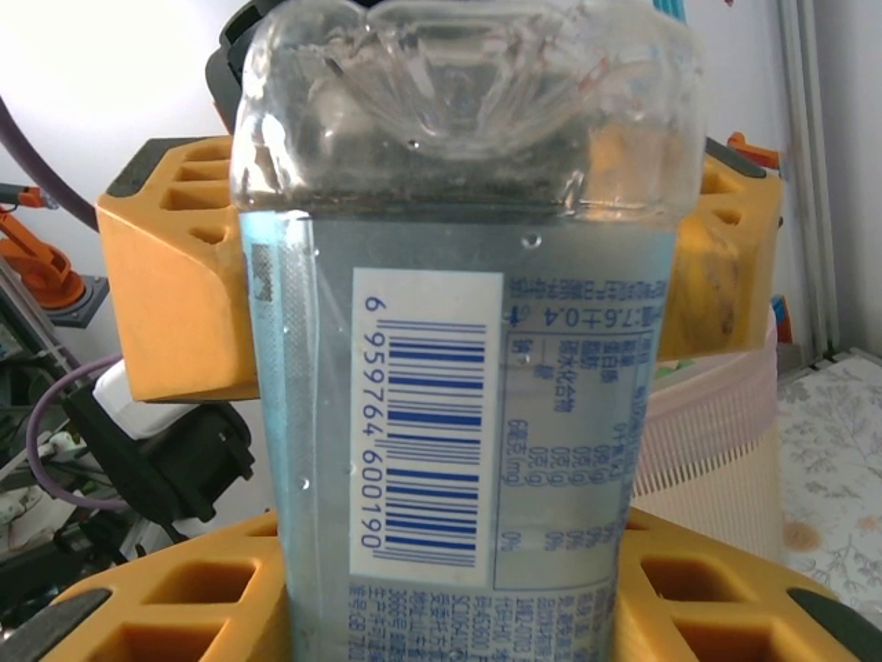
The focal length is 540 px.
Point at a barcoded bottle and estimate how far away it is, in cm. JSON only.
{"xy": [466, 178], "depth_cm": 5.2}
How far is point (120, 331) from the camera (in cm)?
8.6
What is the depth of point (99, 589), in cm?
6.4
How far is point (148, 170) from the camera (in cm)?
9.5
